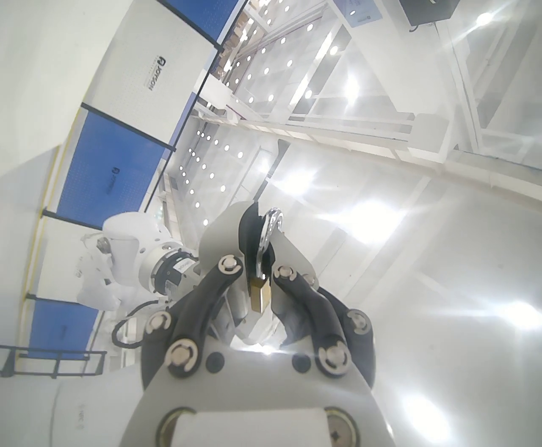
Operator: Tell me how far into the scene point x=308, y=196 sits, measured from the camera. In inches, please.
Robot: 258.3 in
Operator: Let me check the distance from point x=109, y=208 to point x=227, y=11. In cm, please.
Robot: 304.6 cm
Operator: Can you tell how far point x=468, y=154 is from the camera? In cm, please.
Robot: 413.9 cm
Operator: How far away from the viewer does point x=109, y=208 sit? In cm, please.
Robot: 283.7 cm
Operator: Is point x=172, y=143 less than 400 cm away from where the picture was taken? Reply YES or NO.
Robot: YES
